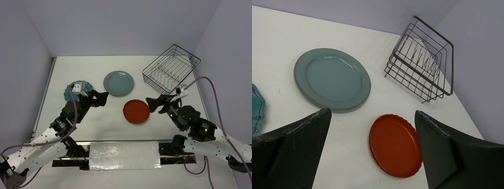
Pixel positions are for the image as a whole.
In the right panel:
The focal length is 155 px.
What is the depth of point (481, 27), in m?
0.68
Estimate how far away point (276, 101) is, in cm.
35.1
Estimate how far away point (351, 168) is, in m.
0.35
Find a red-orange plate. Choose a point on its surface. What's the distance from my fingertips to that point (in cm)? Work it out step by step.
Where the fingertips would meet: pixel (371, 113), depth ≈ 14.9 cm
Red-orange plate: pixel (395, 144), depth ≈ 43.3 cm
Ahead = object depth − fingertip depth = 43.3 − 14.9 = 28.4 cm
Right of the fingertips ≈ 5.5 cm
Down from the fingertips ≈ 12.1 cm
Total distance = √(ahead² + right² + down²) = √(28.4² + 5.5² + 12.1²) = 31.4 cm
